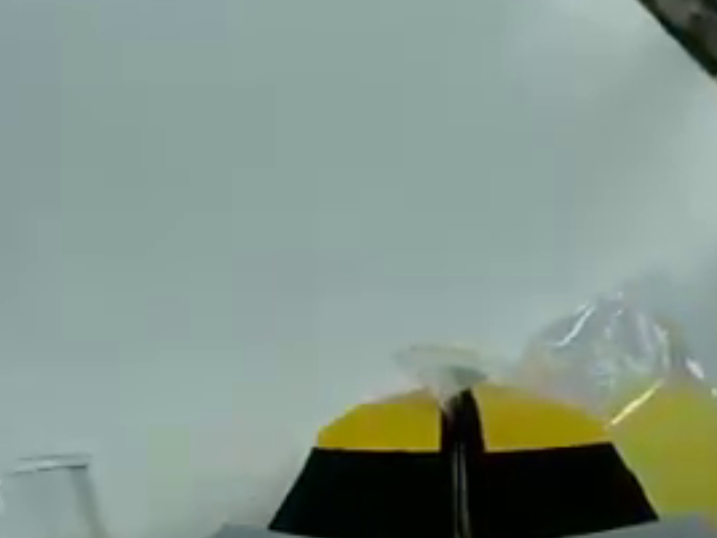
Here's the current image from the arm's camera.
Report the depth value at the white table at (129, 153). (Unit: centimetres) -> 15.5 cm
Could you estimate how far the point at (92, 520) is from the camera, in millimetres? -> 100 mm
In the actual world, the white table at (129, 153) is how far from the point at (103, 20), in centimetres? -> 6.4 cm
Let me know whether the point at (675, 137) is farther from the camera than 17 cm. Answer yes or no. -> Yes
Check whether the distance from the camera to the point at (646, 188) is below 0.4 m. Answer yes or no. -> Yes
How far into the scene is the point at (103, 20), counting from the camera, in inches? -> 7.0 in
